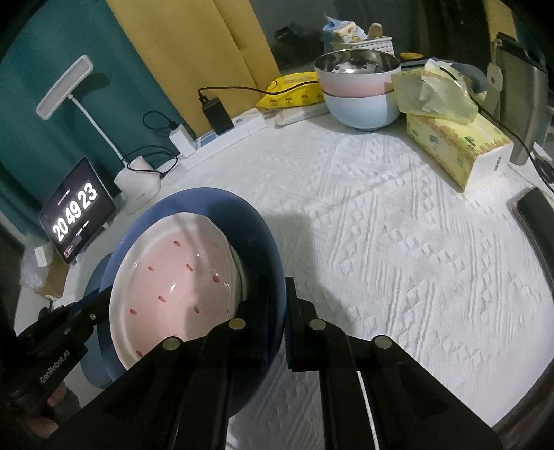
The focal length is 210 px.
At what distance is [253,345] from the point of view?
6.9 centimetres

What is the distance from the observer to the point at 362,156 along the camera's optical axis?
240mm

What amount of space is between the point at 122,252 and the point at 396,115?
346 millimetres

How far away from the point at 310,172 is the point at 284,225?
0.08m

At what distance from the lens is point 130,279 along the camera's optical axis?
0.468 feet

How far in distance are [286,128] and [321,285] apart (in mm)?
283

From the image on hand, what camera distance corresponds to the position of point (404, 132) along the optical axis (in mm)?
236

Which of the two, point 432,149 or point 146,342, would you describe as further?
point 432,149

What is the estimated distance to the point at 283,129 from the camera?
13.74 inches

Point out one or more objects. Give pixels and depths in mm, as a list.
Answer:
- white quilted cloth (398, 225): 173 mm

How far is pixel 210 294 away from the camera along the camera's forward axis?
0.520ft

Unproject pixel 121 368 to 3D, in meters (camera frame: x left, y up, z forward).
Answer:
(0.113, -0.105, 0.101)

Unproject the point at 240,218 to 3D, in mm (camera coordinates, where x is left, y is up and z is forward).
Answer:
(22, 5, 137)

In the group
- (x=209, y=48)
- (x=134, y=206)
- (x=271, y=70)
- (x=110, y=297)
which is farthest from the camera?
(x=134, y=206)

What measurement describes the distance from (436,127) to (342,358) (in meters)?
0.23

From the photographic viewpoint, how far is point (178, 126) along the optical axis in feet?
1.16

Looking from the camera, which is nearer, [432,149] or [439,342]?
[439,342]

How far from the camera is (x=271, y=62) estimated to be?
0.33 metres
